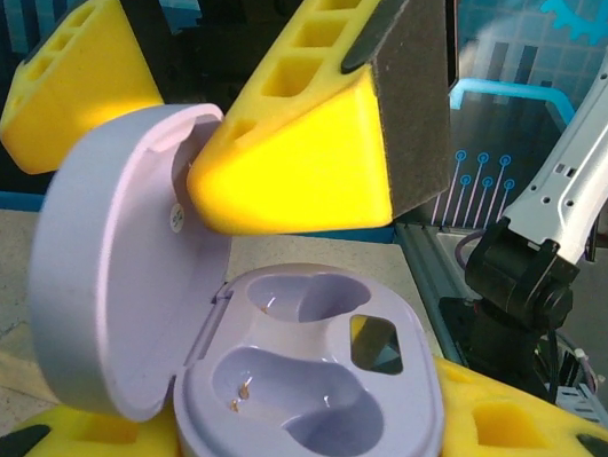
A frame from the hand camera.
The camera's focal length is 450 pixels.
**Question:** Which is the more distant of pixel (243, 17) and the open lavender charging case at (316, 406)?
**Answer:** I think pixel (243, 17).

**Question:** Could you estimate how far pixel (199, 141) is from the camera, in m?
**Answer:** Depth: 0.083m.

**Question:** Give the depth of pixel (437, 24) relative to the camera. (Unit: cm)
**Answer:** Estimated at 9.0cm.

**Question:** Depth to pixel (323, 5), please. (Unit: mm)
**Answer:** Approximately 92mm.

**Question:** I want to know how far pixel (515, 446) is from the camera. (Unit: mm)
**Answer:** 66mm, roughly.

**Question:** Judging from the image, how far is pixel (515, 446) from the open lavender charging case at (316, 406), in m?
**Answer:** The distance is about 0.030m.

